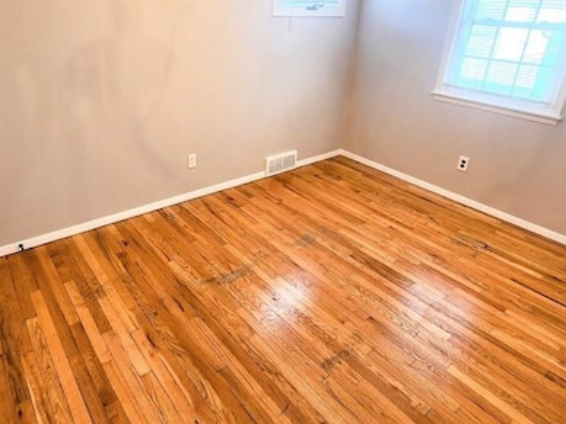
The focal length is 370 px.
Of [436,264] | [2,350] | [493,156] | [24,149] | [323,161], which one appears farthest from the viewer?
[323,161]

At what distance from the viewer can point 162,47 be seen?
2414 millimetres

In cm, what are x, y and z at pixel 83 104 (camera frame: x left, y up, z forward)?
(129, 70, 224)

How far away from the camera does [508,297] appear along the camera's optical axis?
237 cm

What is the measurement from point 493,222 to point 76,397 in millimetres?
3097

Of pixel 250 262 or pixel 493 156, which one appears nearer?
pixel 250 262

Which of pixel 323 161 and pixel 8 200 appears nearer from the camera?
pixel 8 200

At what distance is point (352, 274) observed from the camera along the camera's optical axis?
244cm

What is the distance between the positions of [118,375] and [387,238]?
196 cm

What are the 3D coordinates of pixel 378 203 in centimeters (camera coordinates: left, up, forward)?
(-81, 10, 330)

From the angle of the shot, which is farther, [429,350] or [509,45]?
[509,45]

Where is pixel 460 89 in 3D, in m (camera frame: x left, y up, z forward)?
(-1.48, 1.05, 3.16)

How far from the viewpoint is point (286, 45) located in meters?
3.14

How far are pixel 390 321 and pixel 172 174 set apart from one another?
1902mm

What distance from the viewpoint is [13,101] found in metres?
1.98

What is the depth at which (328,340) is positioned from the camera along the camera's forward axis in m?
1.99

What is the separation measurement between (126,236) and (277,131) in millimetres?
1696

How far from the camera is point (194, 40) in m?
2.55

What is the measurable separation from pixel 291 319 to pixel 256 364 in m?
0.34

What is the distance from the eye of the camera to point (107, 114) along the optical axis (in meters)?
2.37

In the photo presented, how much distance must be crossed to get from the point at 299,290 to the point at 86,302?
121 cm

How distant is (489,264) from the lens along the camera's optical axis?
2.65 m

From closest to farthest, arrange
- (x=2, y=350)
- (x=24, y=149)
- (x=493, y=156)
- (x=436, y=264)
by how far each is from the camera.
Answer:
(x=2, y=350) → (x=24, y=149) → (x=436, y=264) → (x=493, y=156)
